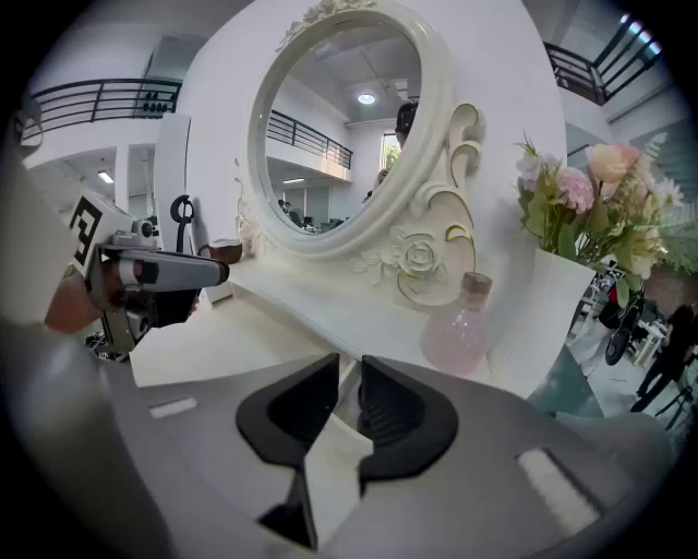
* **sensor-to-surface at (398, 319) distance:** 9.7 inches.
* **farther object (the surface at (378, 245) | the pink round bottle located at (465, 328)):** The surface at (378, 245).
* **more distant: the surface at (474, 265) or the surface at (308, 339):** The surface at (308, 339).
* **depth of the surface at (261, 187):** 15.8 inches.
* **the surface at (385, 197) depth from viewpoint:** 9.0 inches.
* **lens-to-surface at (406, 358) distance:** 6.9 inches.
